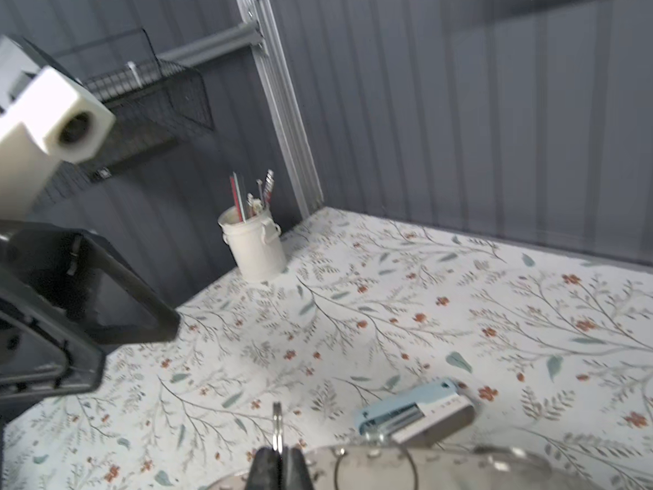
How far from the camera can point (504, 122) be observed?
54.0 cm

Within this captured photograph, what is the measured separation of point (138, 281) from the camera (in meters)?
0.20

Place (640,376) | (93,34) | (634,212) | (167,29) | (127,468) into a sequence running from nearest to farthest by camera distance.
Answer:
(640,376), (127,468), (634,212), (93,34), (167,29)

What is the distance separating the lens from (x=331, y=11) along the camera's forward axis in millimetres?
649

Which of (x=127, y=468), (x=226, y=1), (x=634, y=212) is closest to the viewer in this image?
(x=127, y=468)

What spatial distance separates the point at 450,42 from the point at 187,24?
45.4cm

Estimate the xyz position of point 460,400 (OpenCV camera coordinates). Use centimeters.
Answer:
(12.0, 13.4, 35.7)

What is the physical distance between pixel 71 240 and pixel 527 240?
0.60m

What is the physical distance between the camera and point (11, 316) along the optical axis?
0.13 metres

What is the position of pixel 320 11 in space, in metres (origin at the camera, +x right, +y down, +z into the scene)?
(-0.016, -0.382, 0.665)

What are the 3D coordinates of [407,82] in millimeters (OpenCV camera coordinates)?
(122, -238, 611)

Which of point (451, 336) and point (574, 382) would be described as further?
point (451, 336)

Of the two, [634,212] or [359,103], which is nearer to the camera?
[634,212]

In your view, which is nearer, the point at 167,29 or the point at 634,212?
the point at 634,212

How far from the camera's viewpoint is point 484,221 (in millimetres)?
638

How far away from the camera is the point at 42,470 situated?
43.1 cm

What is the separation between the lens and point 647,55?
41.6 cm

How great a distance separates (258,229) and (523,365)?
415 millimetres

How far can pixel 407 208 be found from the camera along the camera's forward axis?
29.23 inches

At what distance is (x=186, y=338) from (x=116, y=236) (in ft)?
0.74

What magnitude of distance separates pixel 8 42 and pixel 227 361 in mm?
442

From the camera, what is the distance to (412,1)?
1.795ft
